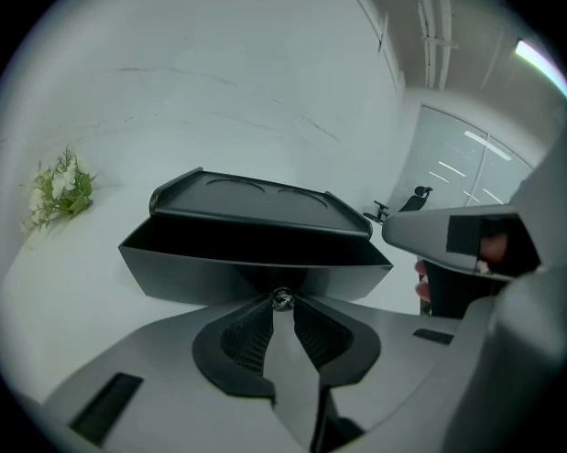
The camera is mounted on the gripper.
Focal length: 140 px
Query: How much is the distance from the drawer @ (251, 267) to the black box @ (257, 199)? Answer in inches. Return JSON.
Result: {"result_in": 3.2}
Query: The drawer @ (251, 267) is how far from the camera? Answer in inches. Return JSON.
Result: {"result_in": 3.7}
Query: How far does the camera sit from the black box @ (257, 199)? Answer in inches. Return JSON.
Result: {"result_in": 5.9}
